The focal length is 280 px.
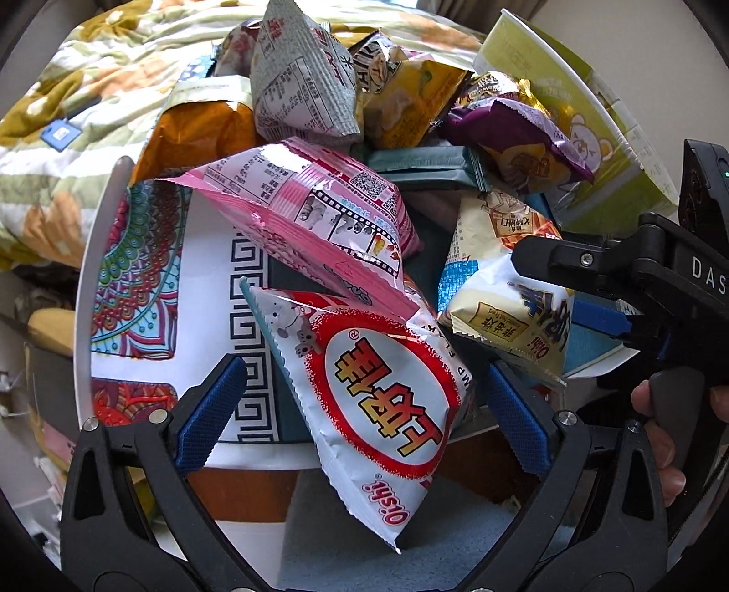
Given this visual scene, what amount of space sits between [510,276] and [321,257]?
0.08 meters

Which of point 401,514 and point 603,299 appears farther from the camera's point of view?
point 603,299

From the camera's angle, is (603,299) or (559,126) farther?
(603,299)

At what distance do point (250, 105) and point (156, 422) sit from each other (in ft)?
0.55

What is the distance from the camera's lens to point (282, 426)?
0.14 metres

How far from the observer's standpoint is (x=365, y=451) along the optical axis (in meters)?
0.08

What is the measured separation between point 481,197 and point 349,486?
15.9cm

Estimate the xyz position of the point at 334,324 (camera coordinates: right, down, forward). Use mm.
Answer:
(-9, 15, 88)

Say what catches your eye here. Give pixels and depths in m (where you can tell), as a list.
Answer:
- flowered quilt [69, 114]
- round white table [94, 283]
- red ring [387, 401]
- pink bag [310, 214]: 0.100 m
- grey bag [301, 87]: 0.101 m

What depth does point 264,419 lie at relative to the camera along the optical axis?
134mm

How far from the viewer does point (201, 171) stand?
10.1cm

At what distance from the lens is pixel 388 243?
0.10 m

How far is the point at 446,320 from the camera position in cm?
9.7

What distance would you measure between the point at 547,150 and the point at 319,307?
0.636 feet

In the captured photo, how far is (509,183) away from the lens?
0.19 meters

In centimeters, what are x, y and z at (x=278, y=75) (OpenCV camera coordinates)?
(-4.1, -9.7, 10.4)

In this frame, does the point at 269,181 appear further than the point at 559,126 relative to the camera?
No

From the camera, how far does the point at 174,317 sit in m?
0.14
